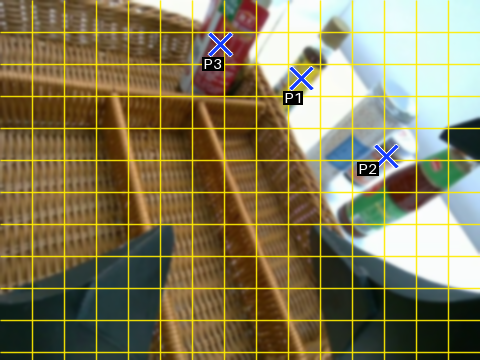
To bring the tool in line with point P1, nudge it right.
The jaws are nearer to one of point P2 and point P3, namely point P3.
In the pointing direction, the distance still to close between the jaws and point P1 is 29.3 centimetres.
